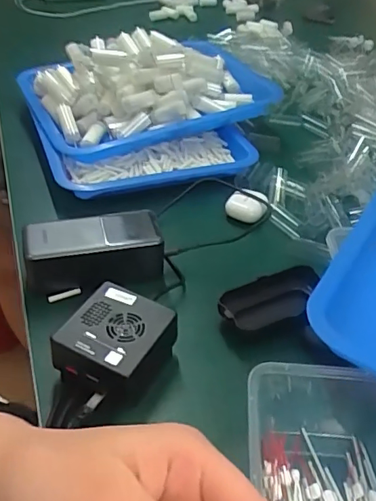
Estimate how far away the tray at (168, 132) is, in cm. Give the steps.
Endpoints: (35, 123), (272, 82)
Actual span ≈ 34.4 cm
Span in pixels = √((272 − 35)² + (123 − 82)²) = 241 px
Focal length ≈ 500 px
Distance from the camera = focal length × actual span / span in pixels = 500 × 34.4 / 241 = 71.4 cm
